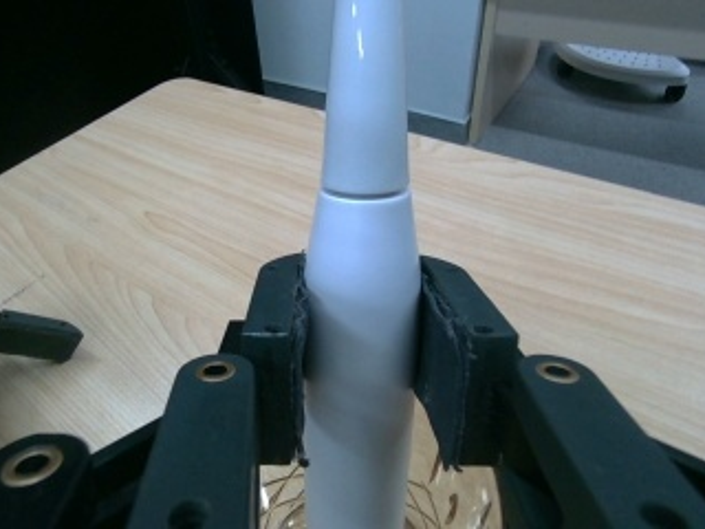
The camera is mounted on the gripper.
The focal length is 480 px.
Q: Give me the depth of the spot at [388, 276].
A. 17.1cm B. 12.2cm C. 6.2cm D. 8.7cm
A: D
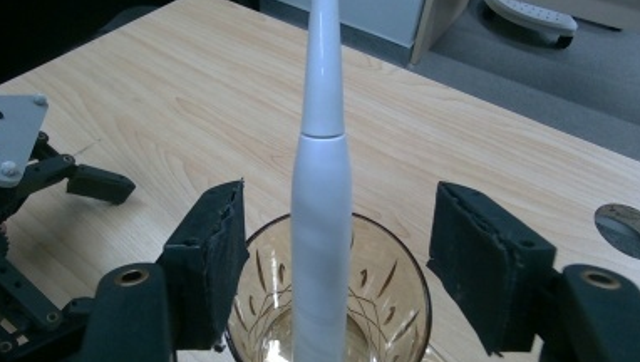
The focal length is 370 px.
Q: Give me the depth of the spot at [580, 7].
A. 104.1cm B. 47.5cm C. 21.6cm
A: A
